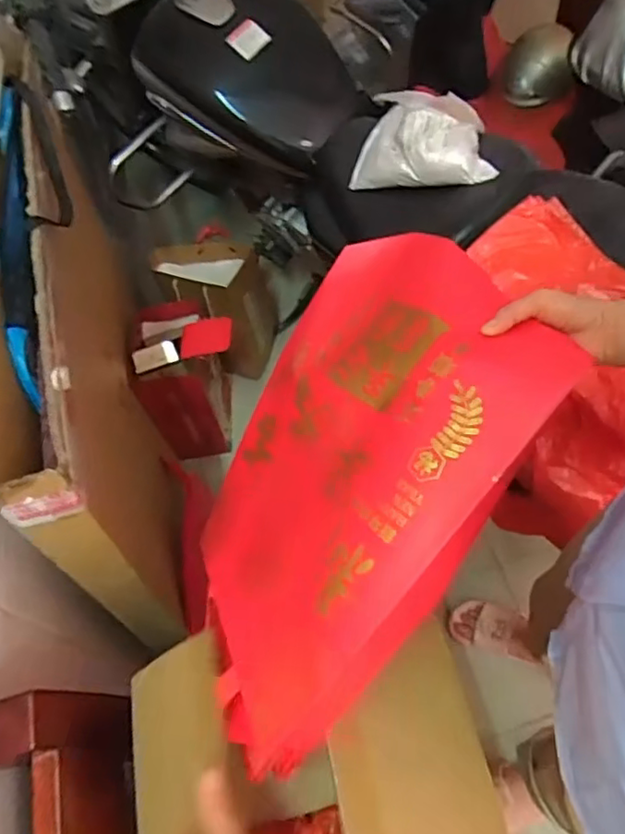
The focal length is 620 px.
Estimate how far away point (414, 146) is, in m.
1.085
